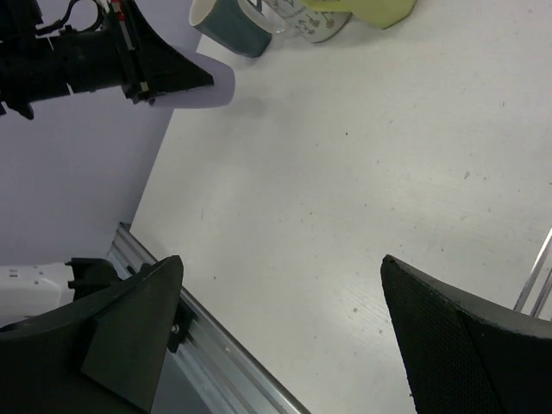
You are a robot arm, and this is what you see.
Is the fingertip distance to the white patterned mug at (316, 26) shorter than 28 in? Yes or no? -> yes
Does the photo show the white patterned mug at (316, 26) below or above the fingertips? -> above
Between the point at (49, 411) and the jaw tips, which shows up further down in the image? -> the point at (49, 411)
